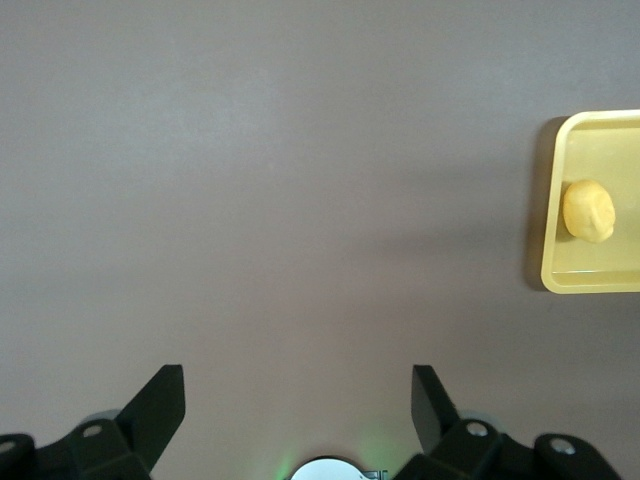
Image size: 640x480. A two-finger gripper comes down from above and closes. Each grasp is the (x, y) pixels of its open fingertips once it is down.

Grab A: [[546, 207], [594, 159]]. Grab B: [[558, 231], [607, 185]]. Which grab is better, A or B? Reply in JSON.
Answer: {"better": "B", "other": "slips"}

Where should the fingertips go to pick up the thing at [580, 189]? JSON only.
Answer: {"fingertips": [[565, 236], [604, 183]]}

